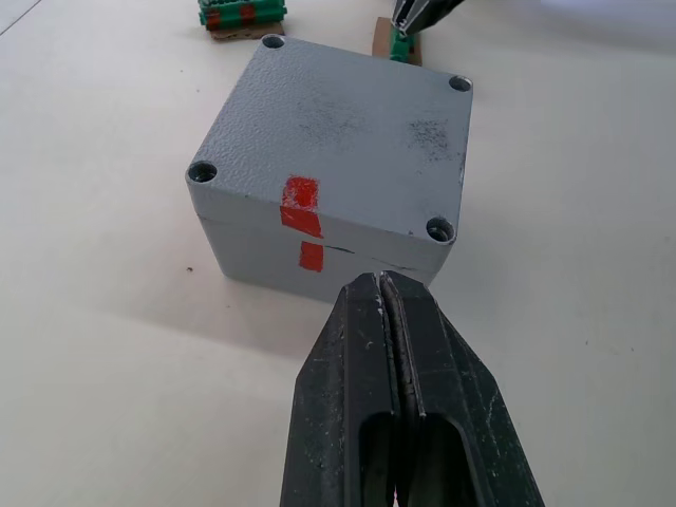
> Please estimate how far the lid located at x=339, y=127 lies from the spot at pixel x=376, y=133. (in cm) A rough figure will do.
That's roughly 1 centimetre.
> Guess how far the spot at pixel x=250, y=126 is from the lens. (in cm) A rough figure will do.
I'd estimate 12 centimetres.
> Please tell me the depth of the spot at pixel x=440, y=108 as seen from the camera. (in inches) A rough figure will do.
I'd estimate 5 inches.
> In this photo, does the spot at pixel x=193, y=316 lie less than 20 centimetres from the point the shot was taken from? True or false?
True
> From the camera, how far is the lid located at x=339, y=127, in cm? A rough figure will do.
Maybe 13 centimetres.
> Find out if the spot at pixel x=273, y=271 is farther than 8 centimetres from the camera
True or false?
True
